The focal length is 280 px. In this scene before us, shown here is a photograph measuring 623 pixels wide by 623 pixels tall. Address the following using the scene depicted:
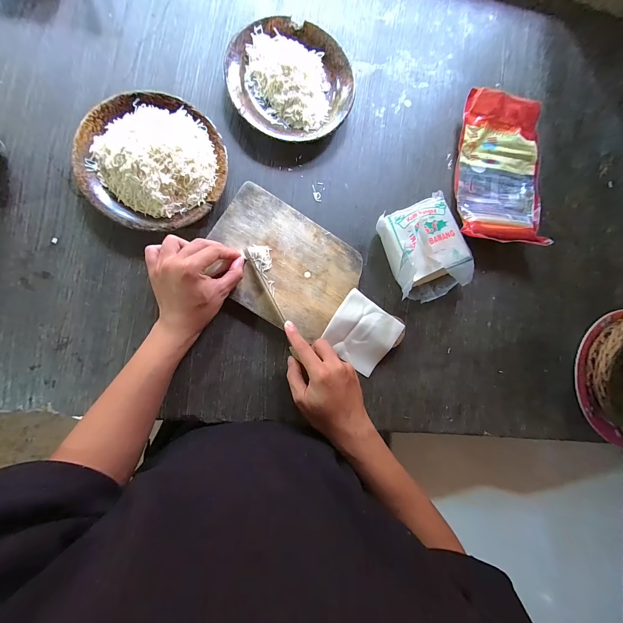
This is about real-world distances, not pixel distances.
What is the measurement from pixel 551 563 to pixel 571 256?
0.739 meters

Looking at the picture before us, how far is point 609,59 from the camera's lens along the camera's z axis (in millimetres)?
521

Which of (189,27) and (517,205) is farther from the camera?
(517,205)

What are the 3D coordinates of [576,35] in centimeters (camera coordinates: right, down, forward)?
(48.2, -50.1, 51.3)

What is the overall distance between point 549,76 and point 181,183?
673 mm

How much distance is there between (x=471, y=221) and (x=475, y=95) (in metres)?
0.205

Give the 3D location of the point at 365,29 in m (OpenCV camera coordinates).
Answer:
(0.087, -0.461, 0.456)

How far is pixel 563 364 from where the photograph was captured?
1.507 ft

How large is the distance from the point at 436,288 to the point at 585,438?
0.340 meters

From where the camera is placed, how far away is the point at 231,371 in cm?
39.6

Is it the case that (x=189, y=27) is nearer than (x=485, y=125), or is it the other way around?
(x=189, y=27)

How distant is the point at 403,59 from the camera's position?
464 mm

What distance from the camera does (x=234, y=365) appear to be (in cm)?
39.7

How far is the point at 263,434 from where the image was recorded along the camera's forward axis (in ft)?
1.300

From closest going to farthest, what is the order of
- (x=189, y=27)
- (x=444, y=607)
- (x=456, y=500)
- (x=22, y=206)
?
1. (x=444, y=607)
2. (x=22, y=206)
3. (x=189, y=27)
4. (x=456, y=500)

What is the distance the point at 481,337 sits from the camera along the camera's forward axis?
463mm

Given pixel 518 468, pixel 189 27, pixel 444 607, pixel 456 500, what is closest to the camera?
pixel 444 607

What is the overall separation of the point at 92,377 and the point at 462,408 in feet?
1.772

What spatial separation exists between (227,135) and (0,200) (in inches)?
12.09

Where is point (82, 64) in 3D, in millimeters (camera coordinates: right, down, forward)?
(-317, -340, 378)

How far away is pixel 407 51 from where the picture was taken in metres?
0.466

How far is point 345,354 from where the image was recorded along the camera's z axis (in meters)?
0.418

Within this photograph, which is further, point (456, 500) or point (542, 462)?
point (456, 500)
